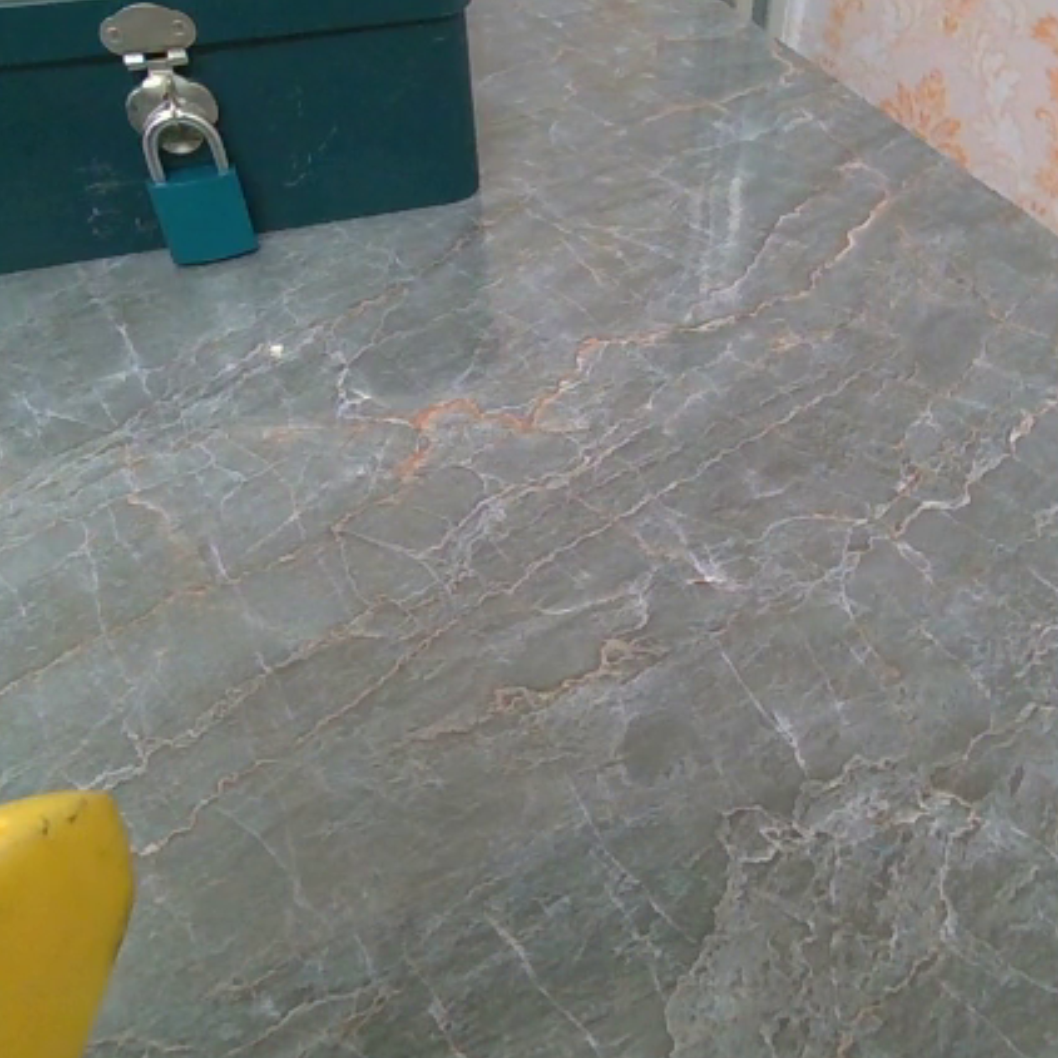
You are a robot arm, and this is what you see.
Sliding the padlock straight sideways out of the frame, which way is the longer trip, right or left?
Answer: right
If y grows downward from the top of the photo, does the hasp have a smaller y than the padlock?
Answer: yes
